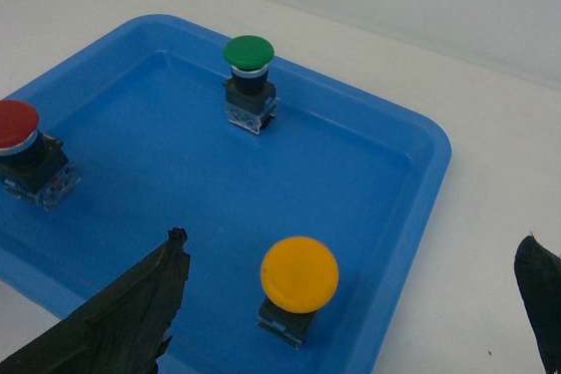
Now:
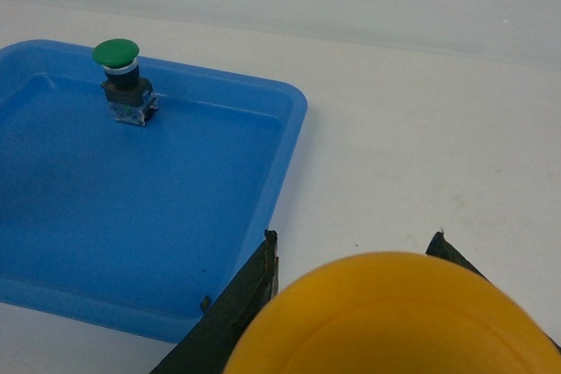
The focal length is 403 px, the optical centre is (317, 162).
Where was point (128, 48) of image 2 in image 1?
[263, 50]
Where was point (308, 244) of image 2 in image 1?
[428, 335]
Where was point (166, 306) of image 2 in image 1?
out of view
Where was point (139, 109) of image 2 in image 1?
[258, 117]
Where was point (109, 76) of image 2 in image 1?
[235, 77]
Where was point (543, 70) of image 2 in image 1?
out of view
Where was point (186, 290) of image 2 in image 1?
[280, 363]
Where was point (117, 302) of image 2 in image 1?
[202, 357]
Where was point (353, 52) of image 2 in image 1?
[501, 85]
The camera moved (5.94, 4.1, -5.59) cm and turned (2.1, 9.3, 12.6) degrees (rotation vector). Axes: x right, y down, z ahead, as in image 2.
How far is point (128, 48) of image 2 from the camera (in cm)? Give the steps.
Same point in image 1: (263, 50)
Lens distortion: small
Without the rotation = (263, 50) rotated by (-2.1, -9.3, -12.6) degrees = (173, 84)
Parallax in x = 173 - 128 = 45 px
Pixels from centre = 173 - 317 = -144 px
Depth = (focal length · move right - pixels from centre · move ahead) / parallax = (403 · 5.94 - (-144) · (-5.59)) / 45 = (2393.82 - 804.96) / 45 = 1588.86 / 45 = 35.3 cm
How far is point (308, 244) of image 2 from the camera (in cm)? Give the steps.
Same point in image 1: (428, 335)
Lens distortion: small
Without the rotation = (428, 335) rotated by (-2.1, -9.3, -12.6) degrees = (397, 325)
Parallax in x = 397 - 308 = 89 px
Pixels from centre = 397 - 317 = 80 px
Depth = (focal length · move right - pixels from centre · move ahead) / parallax = (403 · 5.94 - 80 · (-5.59)) / 89 = (2393.82 - (-447.2)) / 89 = 2841.02 / 89 = 31.9 cm
